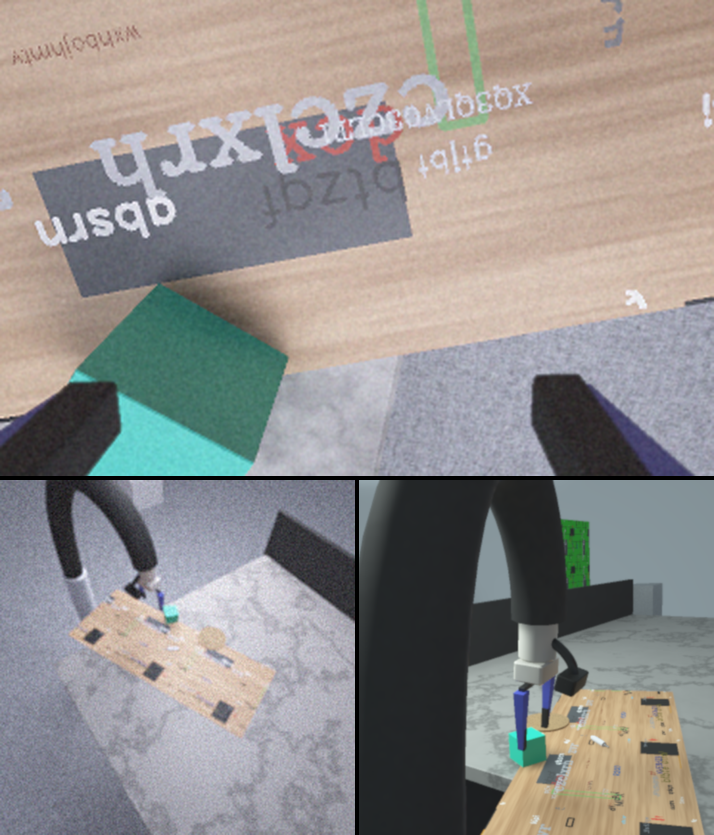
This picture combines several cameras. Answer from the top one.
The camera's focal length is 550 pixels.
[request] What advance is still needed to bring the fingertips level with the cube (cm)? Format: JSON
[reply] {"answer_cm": 2.3}
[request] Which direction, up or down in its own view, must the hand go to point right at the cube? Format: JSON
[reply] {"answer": "down"}
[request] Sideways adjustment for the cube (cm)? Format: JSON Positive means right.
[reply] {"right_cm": -3.8}
